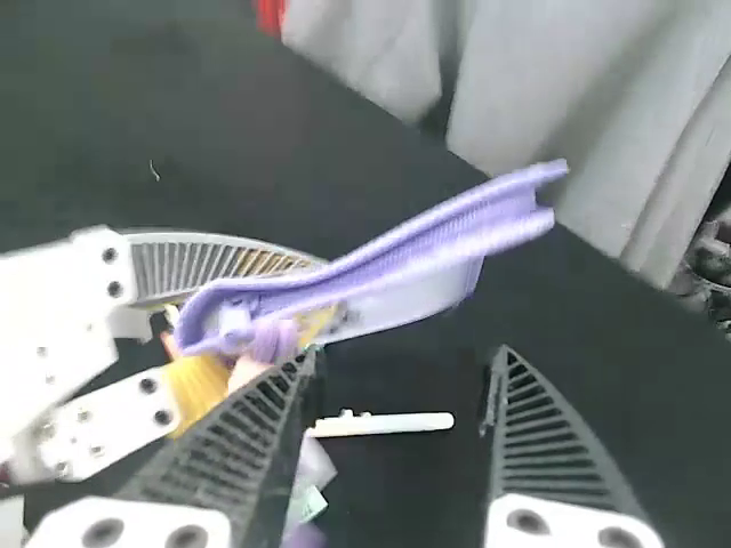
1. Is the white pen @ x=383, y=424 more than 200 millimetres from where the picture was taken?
Yep.
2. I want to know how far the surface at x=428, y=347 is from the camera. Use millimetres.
Approximately 418 millimetres.
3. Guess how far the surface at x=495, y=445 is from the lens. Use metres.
0.095 metres from the camera.
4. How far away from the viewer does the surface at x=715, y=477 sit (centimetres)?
About 39.0 centimetres.
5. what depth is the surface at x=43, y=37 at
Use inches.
Approximately 22.9 inches.
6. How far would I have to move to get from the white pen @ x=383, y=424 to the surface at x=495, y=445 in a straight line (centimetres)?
Just about 28.8 centimetres.
